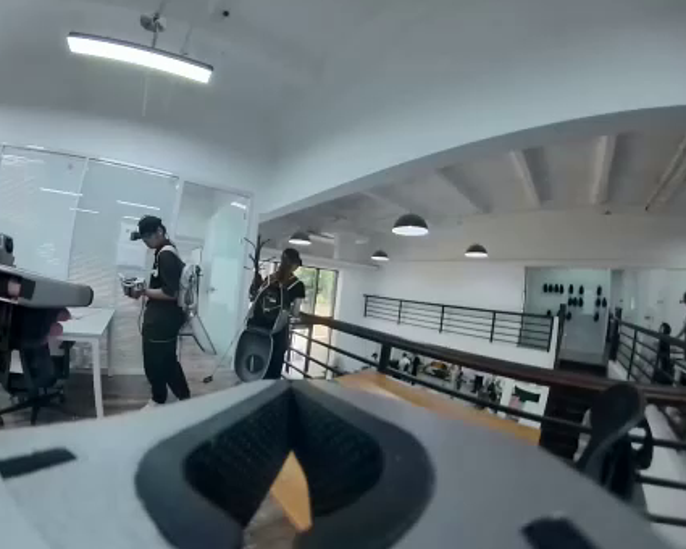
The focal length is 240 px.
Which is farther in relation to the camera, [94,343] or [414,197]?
[414,197]

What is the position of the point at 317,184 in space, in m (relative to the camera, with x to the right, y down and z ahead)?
(-0.241, -0.884, 2.283)

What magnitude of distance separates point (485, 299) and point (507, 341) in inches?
55.20

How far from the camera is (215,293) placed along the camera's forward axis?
124.97 inches

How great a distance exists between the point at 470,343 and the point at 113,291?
845.6 centimetres

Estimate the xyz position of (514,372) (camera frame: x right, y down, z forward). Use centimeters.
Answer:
(80.3, 45.4, 100.9)

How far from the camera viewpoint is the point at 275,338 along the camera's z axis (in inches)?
77.12

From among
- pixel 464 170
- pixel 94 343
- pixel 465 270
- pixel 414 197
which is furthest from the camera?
pixel 465 270

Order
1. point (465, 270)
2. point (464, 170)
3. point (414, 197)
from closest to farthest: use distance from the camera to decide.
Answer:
1. point (464, 170)
2. point (414, 197)
3. point (465, 270)

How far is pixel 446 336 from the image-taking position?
7.689m

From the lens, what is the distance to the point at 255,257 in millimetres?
2557

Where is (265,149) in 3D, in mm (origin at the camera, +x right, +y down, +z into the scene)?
(-1068, -1792, 3074)

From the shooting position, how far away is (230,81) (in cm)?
222.5

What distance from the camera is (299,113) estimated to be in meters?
2.711

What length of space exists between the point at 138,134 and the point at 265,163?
1714 mm

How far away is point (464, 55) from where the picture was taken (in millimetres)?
1220

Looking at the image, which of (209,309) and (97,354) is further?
(209,309)

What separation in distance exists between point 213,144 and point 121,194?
130.3 centimetres

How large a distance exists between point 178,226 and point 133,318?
1.249 meters

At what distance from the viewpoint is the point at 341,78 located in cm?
214.2

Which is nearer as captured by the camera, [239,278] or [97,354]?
[97,354]

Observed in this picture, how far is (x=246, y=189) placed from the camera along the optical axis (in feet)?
9.695

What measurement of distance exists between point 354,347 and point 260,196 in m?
6.399
